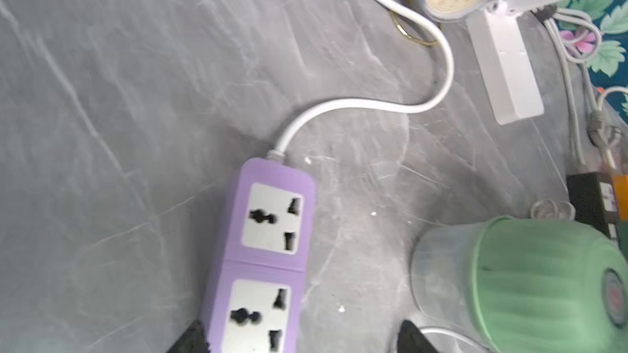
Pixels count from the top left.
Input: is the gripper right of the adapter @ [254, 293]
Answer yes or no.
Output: Yes
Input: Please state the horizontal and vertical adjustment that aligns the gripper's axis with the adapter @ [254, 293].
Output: Left: 0.028 m, down: 0.034 m
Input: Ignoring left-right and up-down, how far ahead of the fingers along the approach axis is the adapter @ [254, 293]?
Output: Approximately 0.047 m
